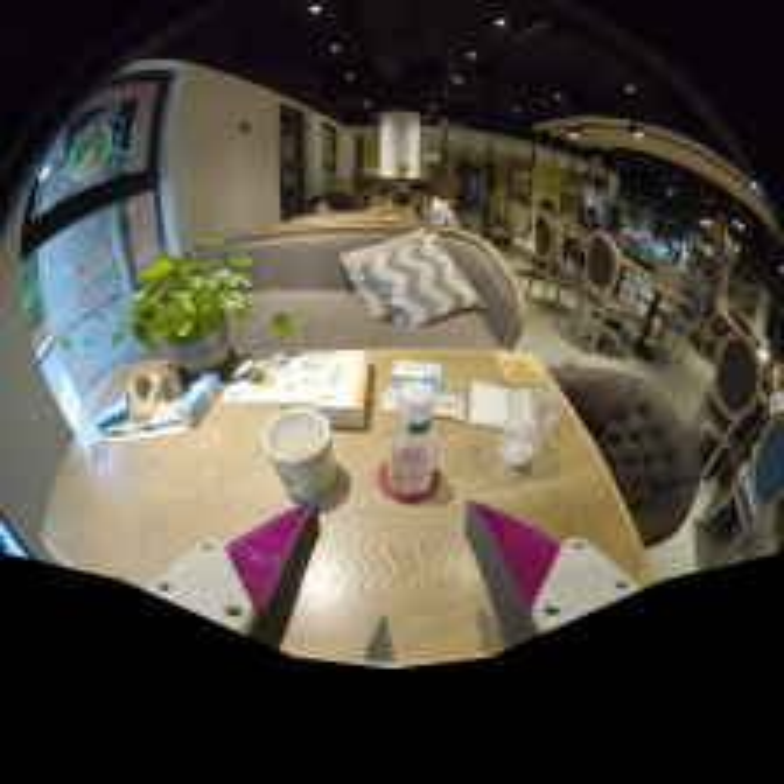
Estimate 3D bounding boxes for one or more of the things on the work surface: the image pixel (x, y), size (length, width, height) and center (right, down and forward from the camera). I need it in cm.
1. clear glass cup: [533, 421]; [7.8, 6.4, 10.5]; [19.8, 6.3, 42.6] cm
2. white ceramic mug: [299, 446]; [8.7, 8.6, 9.8]; [-11.9, 8.9, 38.8] cm

